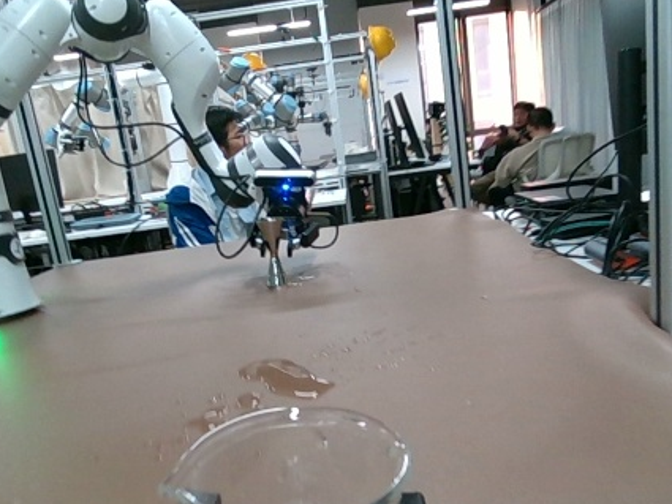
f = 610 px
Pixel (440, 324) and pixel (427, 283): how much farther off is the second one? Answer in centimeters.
21.0 cm
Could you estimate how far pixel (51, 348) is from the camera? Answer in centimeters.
87.9 cm
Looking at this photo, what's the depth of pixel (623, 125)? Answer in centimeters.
110.9 cm
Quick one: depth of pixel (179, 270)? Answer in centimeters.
139.2 cm
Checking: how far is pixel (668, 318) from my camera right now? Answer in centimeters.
58.5 cm
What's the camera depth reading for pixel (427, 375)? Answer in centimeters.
58.4 cm
